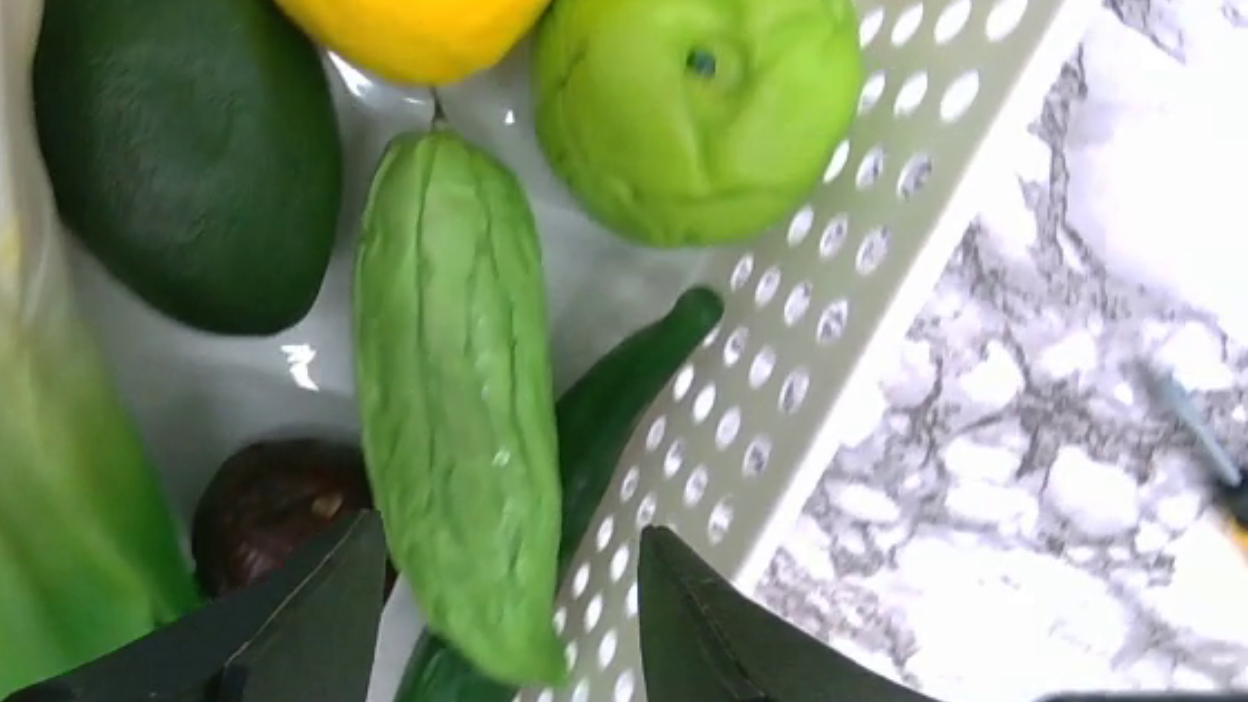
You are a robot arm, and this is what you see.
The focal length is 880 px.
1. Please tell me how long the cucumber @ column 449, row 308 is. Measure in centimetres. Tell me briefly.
Maybe 11.6 cm.
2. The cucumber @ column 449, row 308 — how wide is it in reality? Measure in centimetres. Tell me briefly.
4.3 cm or so.
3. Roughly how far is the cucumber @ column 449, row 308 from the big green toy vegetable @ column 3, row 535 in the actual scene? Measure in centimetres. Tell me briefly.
Roughly 8.9 cm.
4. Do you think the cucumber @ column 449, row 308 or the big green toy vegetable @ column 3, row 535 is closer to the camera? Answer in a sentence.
The big green toy vegetable is closer.
